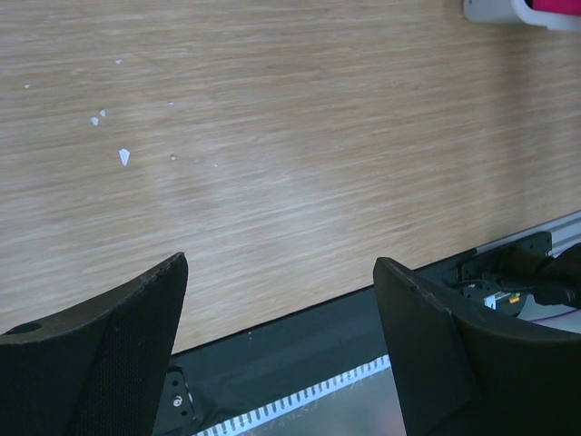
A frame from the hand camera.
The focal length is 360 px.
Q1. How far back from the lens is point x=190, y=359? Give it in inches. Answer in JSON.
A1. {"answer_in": 16.0}

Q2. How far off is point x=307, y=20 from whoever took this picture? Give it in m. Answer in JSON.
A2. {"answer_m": 0.402}

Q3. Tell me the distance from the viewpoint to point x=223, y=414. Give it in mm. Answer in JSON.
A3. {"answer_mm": 427}

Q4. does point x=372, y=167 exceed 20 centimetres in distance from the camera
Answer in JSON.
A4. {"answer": true}

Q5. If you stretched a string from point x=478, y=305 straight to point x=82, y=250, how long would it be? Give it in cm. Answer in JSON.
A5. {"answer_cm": 36.6}

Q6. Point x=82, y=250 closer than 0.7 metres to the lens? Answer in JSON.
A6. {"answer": true}

